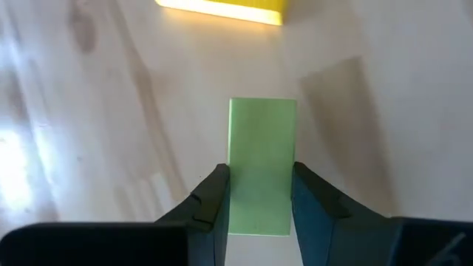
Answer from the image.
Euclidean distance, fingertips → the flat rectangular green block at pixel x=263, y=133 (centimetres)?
roughly 2.1 cm

